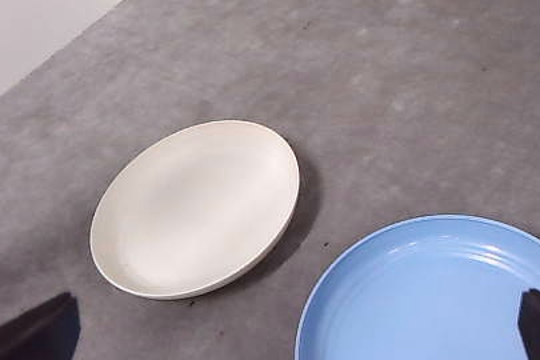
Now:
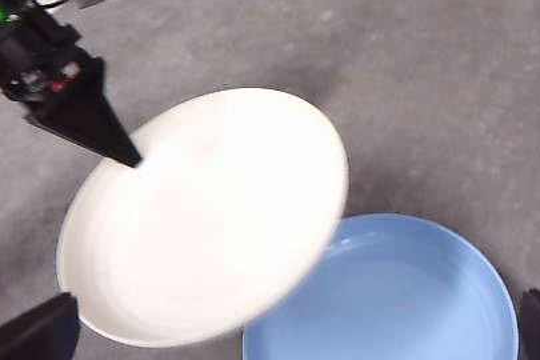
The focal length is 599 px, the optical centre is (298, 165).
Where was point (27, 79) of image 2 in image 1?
moved
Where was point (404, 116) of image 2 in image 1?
[487, 108]
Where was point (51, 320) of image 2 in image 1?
on the gripper
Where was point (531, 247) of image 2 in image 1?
out of view
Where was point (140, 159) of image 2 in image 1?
moved
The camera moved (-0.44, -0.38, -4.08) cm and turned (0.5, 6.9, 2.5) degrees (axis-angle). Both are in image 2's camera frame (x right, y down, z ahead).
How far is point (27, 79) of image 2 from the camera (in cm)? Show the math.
Same point in image 1: it moved, so can't triangulate
Estimated depth ~ 38.5 cm
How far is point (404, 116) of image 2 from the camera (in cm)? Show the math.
Same point in image 1: (487, 108)
Lens distortion: small
Corrected for the turn = (487, 108) rotated by (-0.5, -6.9, -2.5) degrees = (408, 108)
Shift in y = 108 - 116 = -8 px, too small to triangulate
Estimated depth ~ 60.8 cm
